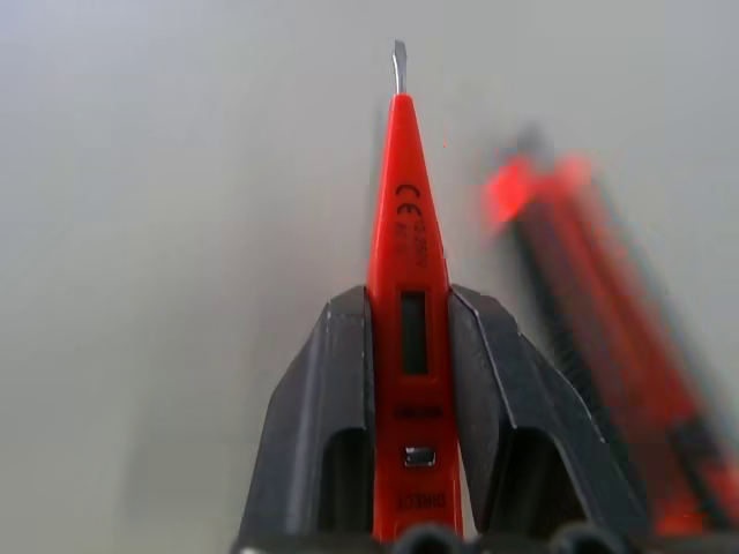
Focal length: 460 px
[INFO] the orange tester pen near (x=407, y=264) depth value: 8.9 centimetres
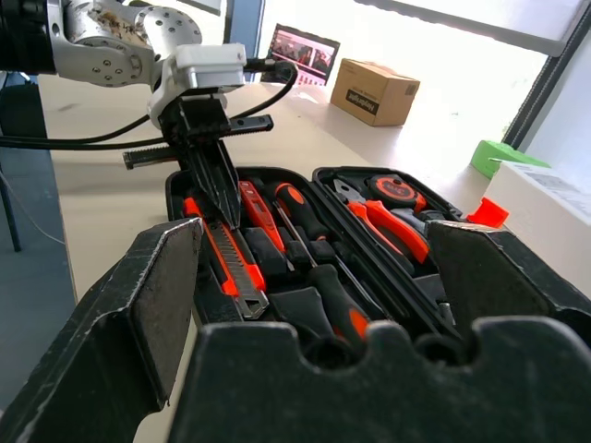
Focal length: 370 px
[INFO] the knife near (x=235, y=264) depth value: 26.1 centimetres
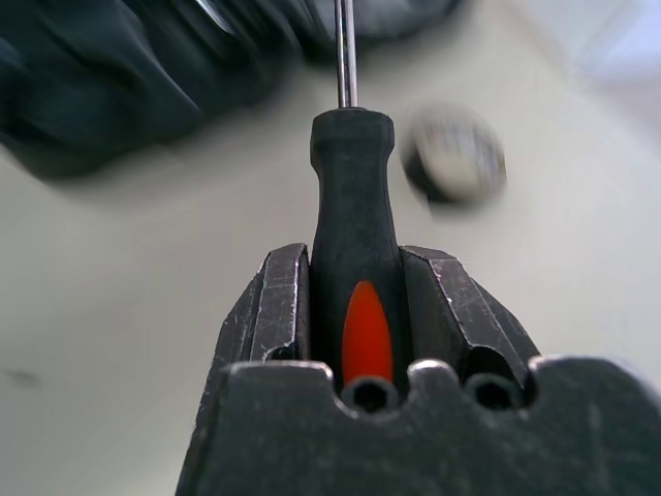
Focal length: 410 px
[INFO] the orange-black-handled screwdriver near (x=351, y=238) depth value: 9.7 centimetres
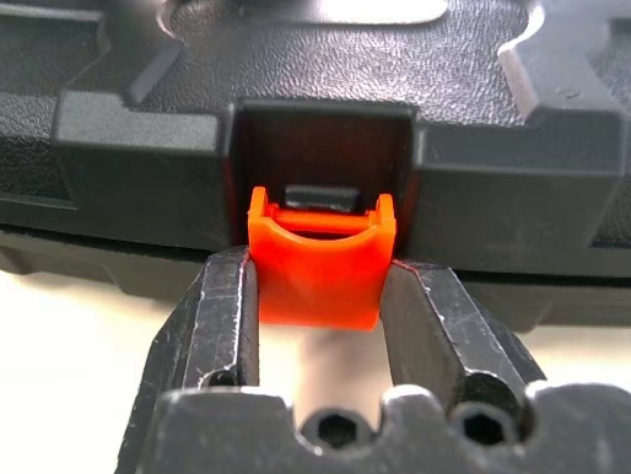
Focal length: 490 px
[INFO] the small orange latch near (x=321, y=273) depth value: 10.1 centimetres
